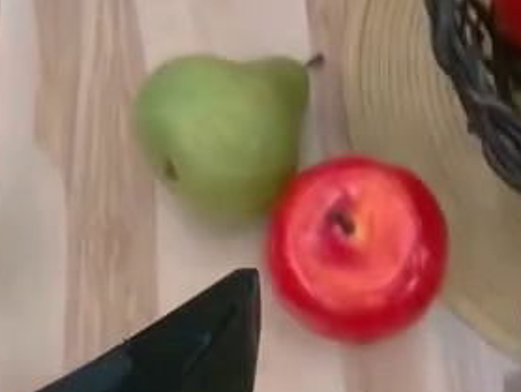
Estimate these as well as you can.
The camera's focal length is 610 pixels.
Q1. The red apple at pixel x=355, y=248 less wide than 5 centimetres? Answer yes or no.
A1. No.

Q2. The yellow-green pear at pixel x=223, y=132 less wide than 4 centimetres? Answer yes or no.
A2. No.

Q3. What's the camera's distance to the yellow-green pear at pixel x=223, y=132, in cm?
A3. Approximately 25.0 centimetres.

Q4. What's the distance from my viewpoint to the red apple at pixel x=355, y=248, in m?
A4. Approximately 0.235 metres.

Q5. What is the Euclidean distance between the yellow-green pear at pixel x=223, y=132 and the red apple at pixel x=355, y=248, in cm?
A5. Approximately 7.2 centimetres.

